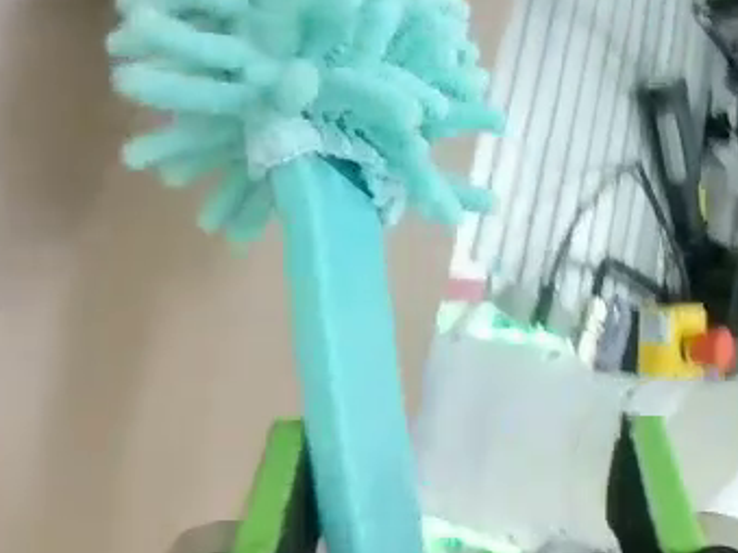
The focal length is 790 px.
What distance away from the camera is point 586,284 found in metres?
0.665

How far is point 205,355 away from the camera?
0.288m

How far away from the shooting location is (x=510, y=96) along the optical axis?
61.7 centimetres

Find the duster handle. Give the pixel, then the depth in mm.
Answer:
[349, 438], 146 mm

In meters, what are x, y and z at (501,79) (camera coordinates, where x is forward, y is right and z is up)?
(0.609, 0.104, 0.157)

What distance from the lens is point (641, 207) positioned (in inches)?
29.47

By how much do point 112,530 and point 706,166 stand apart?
738mm

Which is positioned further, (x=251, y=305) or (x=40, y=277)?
(x=251, y=305)

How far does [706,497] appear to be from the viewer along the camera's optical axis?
0.360 m

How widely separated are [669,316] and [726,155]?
223 millimetres

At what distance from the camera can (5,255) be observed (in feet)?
0.774

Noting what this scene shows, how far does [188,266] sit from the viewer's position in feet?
0.925

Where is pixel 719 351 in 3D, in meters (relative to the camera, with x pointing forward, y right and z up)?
(0.697, 0.331, -0.073)

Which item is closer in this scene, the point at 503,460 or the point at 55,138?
the point at 55,138

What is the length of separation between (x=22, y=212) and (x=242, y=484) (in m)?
0.134

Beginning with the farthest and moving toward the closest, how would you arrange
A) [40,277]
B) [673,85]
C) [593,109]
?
[673,85], [593,109], [40,277]

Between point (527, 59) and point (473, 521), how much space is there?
0.375 meters

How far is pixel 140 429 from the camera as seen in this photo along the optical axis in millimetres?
271
